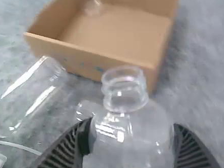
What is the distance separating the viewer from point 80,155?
0.345 ft

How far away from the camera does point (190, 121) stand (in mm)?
250

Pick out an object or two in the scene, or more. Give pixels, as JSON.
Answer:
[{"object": "clear bottle", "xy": [125, 112]}]

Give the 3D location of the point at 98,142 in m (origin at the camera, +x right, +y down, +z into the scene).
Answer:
(-0.007, 0.029, 0.116)

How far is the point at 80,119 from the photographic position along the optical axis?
0.260 meters

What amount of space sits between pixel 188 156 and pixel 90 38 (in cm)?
26.4

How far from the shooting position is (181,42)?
322mm

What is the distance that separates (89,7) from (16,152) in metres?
0.239

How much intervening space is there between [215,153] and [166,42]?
14.0cm

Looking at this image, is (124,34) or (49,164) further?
(124,34)

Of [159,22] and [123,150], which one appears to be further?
[159,22]

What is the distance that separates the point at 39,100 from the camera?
27.6 centimetres

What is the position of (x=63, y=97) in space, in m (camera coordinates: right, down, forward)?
(-0.057, 0.016, 0.278)

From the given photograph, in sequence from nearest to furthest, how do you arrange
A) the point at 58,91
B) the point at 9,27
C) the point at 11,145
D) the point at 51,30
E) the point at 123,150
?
the point at 123,150 → the point at 11,145 → the point at 58,91 → the point at 51,30 → the point at 9,27

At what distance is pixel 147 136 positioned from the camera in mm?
111

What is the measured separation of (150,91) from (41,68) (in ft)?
0.474

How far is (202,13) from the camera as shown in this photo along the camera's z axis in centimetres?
36.0

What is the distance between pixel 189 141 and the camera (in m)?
0.104
